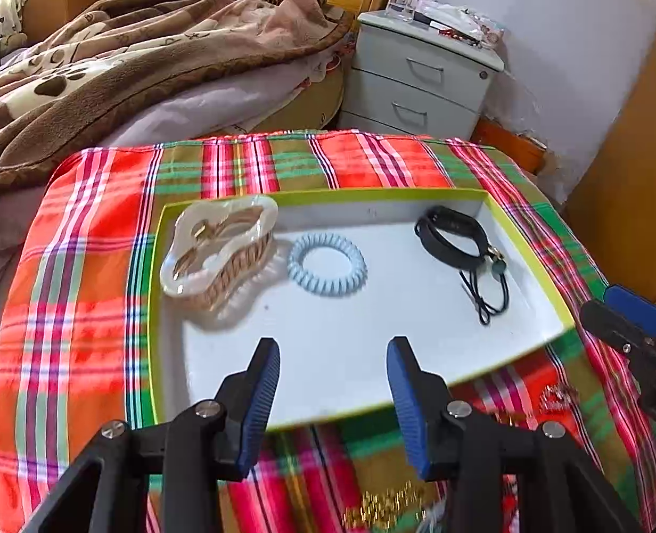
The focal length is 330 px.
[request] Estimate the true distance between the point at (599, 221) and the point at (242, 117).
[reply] Close to 122.6 centimetres.
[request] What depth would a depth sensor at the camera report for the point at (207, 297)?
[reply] Close to 17.9 centimetres.
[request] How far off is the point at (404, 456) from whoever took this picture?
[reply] Roughly 15.9 centimetres.
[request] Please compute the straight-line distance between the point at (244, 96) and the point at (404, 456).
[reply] They're about 56.5 centimetres apart.
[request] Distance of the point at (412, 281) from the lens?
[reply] I'd estimate 23.5 centimetres.
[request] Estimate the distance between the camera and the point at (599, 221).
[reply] Maybe 90.0 centimetres.
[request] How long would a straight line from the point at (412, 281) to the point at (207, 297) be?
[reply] About 14.3 centimetres.
